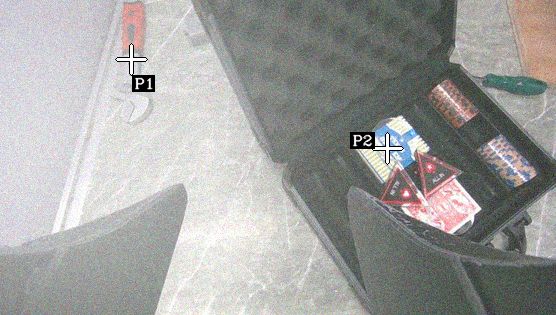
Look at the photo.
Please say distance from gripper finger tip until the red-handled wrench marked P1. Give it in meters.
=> 0.423 m
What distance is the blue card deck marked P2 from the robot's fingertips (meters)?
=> 0.293 m
